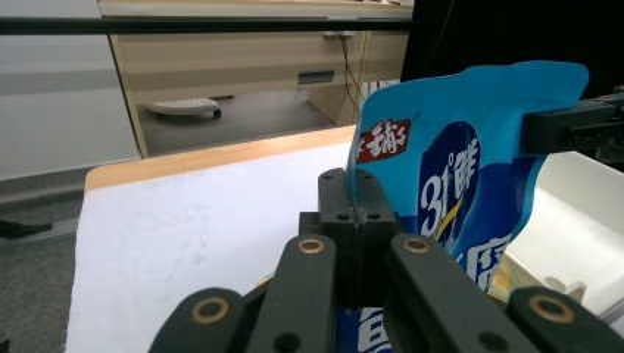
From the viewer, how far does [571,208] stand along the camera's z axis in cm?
48.9

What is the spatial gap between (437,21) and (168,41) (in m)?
1.16

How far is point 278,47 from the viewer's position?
151.0 centimetres

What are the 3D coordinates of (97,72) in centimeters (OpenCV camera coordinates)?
(-82.1, -39.8, 121.2)

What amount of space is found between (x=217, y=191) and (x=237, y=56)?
45.61 inches

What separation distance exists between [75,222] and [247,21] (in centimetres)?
97.6

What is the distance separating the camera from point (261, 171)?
0.51 m

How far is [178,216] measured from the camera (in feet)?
1.35

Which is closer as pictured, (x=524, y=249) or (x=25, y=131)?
(x=524, y=249)

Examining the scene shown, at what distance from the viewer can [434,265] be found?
65mm

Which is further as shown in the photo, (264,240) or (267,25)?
(267,25)

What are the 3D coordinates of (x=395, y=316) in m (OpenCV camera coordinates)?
(0.018, 0.031, 0.071)

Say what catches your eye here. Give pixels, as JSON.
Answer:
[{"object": "bag", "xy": [449, 169]}]

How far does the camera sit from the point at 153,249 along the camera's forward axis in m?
0.36

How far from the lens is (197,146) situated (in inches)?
67.78

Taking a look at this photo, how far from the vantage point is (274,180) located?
0.49 m

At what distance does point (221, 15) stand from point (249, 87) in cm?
35.6

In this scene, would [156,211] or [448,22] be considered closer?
[156,211]
